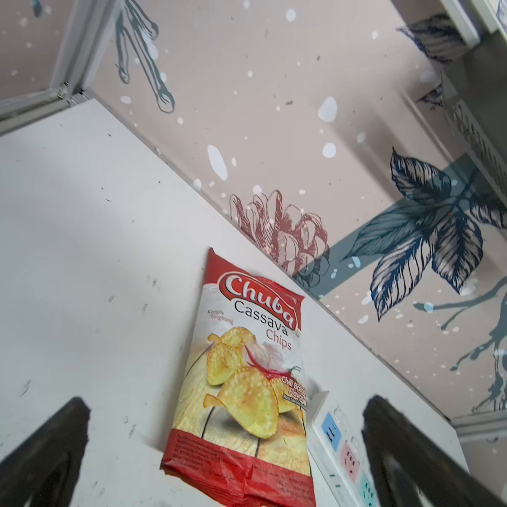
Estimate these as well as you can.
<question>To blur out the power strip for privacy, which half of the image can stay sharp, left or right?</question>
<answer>left</answer>
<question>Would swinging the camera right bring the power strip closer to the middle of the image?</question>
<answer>yes</answer>
